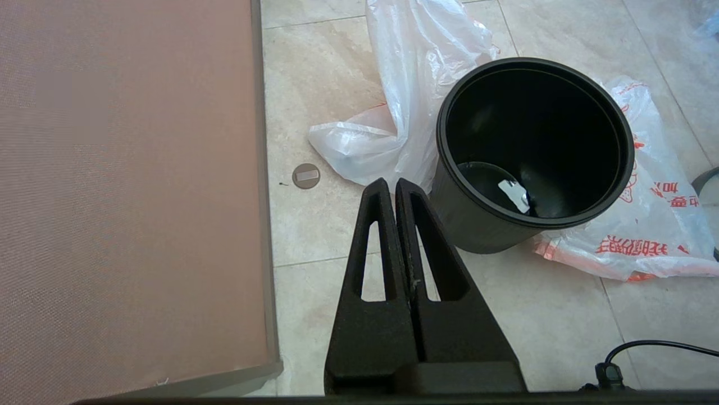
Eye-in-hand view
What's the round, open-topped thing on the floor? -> It's a bin, with a small pale scrap inside.
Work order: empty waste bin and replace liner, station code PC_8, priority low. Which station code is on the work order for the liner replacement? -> The station code is PC_8.
What is the depth value of the new bag at (x=657, y=225)? I need it in centimeters. -> About 65.2 centimeters.
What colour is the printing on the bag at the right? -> The printing is red.
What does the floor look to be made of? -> Stone or ceramic tiles
